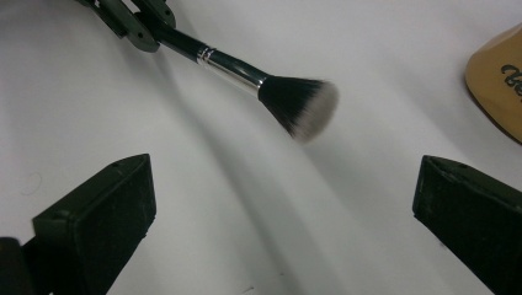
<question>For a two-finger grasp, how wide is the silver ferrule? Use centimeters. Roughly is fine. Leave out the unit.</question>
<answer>1</answer>
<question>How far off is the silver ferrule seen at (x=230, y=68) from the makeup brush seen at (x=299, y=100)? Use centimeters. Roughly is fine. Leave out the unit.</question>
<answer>4</answer>
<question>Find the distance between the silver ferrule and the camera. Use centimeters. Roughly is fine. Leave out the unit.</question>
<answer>13</answer>
